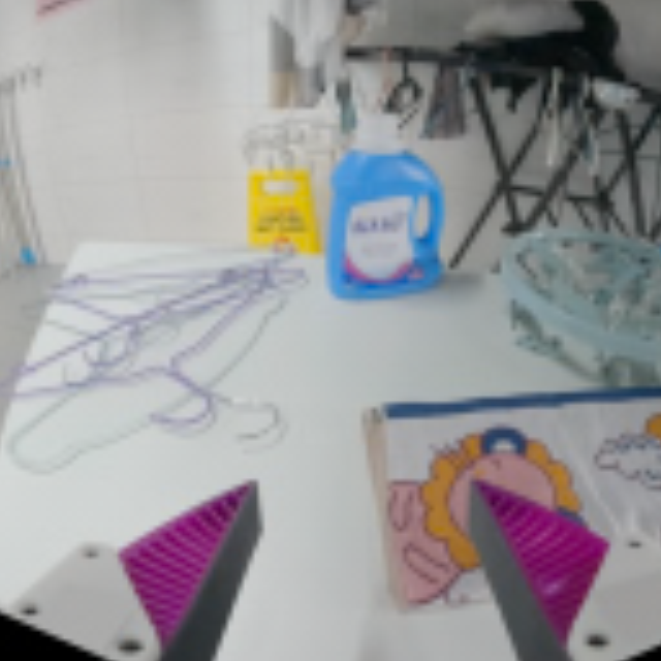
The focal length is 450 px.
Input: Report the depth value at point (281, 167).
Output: Approximately 1.47m.
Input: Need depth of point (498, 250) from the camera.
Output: Approximately 1.72m.
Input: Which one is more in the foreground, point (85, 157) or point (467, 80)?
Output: Point (467, 80).
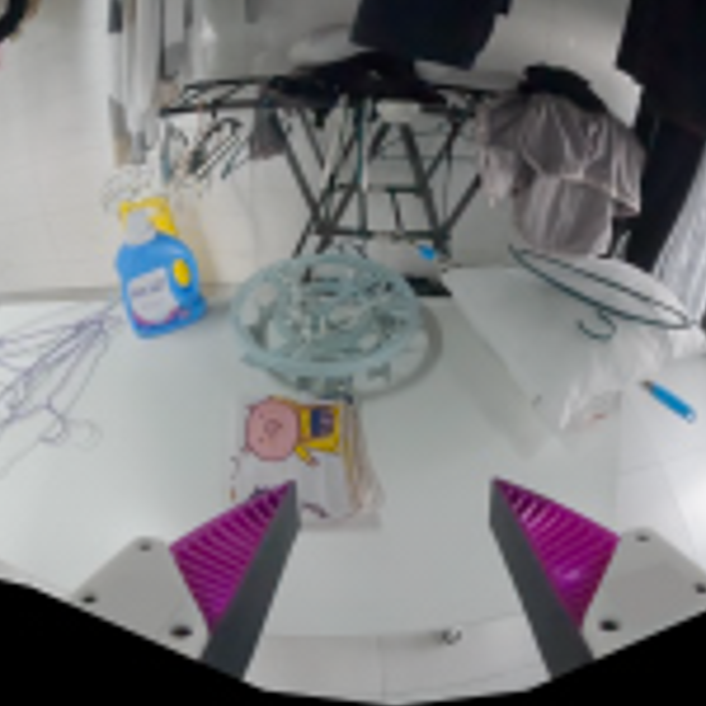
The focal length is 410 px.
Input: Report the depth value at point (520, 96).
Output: Approximately 1.00m.
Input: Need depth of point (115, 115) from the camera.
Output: Approximately 0.85m.
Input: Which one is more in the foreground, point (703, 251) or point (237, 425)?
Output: Point (237, 425).
